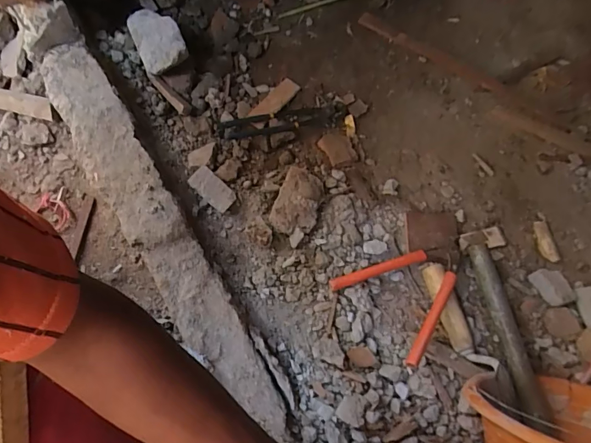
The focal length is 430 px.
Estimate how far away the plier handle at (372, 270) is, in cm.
64.3
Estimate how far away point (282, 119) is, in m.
0.71
